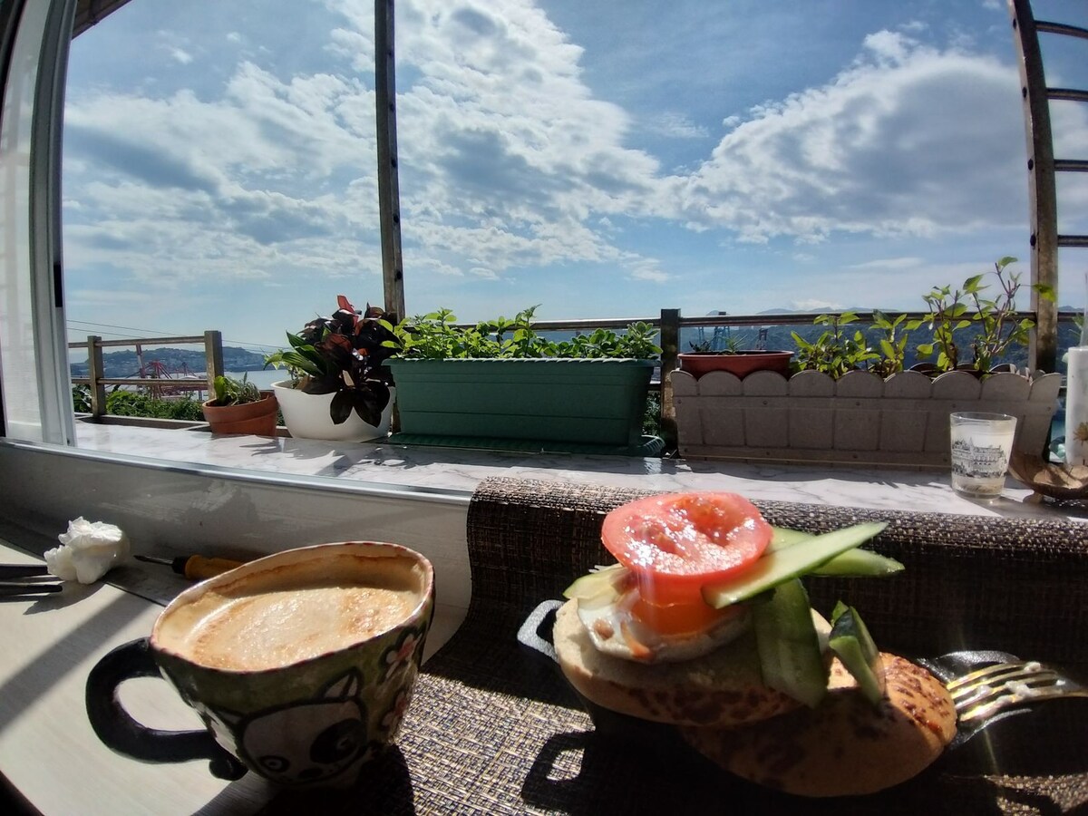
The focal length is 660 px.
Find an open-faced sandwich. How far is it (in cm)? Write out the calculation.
Position in the image: (750, 646)
Edges: (599, 568), (939, 754)
Span in the image = √((939 − 599)² + (754 − 568)²) = 388 px
Real span ≈ 14.5 cm
Depth = focal length × real span ÷ span in the image = 660 × 14.5 ÷ 388 = 24.7 cm
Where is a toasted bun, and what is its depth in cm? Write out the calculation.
Position in the image: (842, 736)
Edges: (703, 754), (953, 713)
Span in the image = √((953 − 703)² + (754 − 713)²) = 253 px
Real span ≈ 9.6 cm
Depth = focal length × real span ÷ span in the image = 660 × 9.6 ÷ 253 = 25.0 cm
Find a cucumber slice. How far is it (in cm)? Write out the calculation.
Position in the image: (788, 562)
Edges: (705, 599), (886, 523)
Span in the image = √((886 − 705)² + (599 − 523)²) = 196 px
Real span ≈ 7.1 cm
Depth = focal length × real span ÷ span in the image = 660 × 7.1 ÷ 196 = 23.9 cm
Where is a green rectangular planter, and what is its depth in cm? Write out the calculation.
Position in the image: (524, 399)
Edges: (398, 395), (644, 402)
Span in the image = √((644 − 398)² + (402 − 395)²) = 246 px
Real span ≈ 34.5 cm
Depth = focal length × real span ÷ span in the image = 660 × 34.5 ÷ 246 = 92.6 cm
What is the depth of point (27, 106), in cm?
97.6
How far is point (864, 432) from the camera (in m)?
0.785
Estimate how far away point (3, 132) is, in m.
0.989
